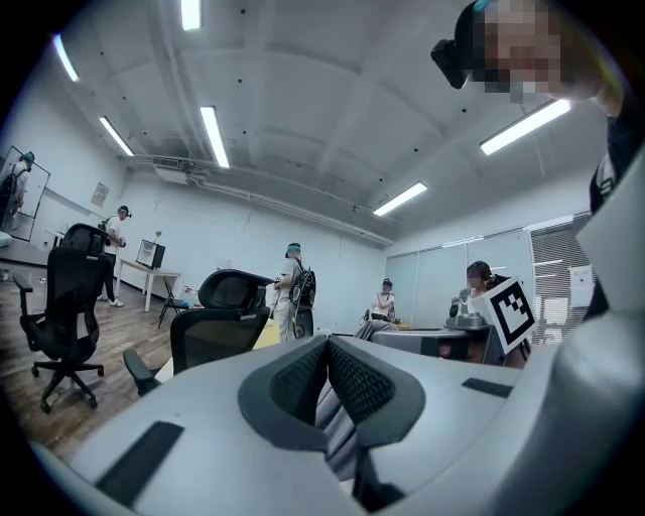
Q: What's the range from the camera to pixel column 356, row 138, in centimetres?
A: 228.8 cm
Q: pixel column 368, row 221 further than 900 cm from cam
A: nope
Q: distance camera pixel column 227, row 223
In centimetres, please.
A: 324.2 cm
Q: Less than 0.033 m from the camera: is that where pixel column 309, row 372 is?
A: nope
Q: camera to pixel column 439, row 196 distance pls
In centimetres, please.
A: 291.2 cm
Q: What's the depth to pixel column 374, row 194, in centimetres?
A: 371.3 cm
